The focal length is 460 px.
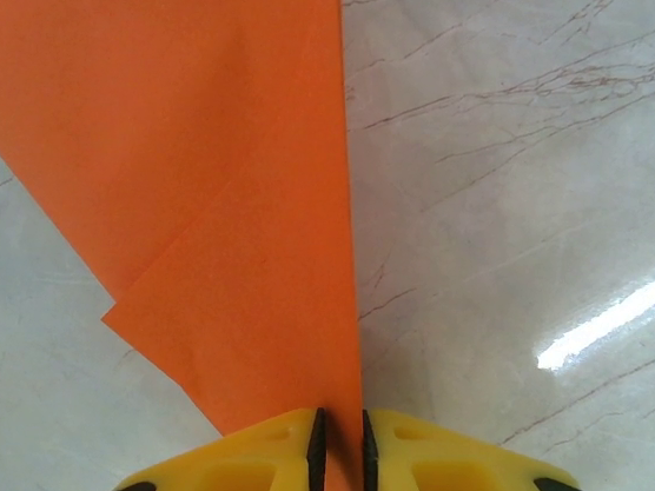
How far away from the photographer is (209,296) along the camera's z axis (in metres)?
0.099

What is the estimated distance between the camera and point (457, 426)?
3.74 inches

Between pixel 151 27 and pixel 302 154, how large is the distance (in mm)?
40

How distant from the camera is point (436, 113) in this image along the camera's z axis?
0.090 m

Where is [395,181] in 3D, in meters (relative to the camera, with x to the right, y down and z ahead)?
(0.014, -0.013, 0.093)

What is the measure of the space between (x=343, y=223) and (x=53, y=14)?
76mm

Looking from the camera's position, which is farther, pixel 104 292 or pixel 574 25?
pixel 104 292

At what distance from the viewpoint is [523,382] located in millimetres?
91

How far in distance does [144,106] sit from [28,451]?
0.091 meters

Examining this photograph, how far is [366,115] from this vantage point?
9.2cm

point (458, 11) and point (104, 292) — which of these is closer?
point (458, 11)

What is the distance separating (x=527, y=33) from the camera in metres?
0.085

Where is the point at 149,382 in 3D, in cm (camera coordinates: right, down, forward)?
(-4.2, 3.2, 10.8)

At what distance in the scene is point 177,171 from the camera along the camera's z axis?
0.322 feet

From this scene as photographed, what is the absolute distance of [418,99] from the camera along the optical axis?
90mm

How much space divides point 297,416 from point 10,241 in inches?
3.24

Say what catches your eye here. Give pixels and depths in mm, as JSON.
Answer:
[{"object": "marble table", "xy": [534, 151], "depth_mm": 87}]

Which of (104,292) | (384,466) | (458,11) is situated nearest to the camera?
(384,466)
